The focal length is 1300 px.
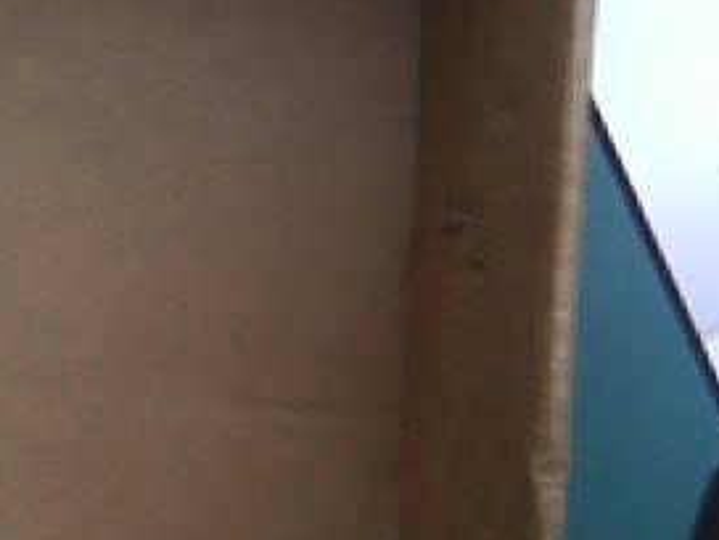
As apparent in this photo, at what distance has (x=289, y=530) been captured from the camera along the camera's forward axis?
263 mm

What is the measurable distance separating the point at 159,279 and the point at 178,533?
0.051m

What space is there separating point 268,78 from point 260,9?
0.047ft

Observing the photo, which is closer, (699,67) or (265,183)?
(265,183)

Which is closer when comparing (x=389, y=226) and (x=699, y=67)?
(x=389, y=226)

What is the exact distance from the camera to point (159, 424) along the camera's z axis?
0.261 m

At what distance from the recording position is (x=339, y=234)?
0.265 m

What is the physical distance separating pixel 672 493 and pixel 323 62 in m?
0.116

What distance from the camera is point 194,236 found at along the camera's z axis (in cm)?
26.2

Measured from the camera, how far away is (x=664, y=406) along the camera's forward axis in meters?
0.284

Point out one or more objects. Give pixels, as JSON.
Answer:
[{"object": "raised side wall", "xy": [498, 324]}]

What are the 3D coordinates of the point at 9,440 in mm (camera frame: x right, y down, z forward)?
(-70, 34, 258)

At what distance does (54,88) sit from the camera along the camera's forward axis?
26.0 centimetres

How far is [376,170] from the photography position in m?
0.266

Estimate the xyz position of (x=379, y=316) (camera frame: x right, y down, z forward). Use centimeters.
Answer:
(0.4, 0.9, 26.5)

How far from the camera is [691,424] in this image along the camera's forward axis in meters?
0.285

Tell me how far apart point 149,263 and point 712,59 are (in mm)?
145
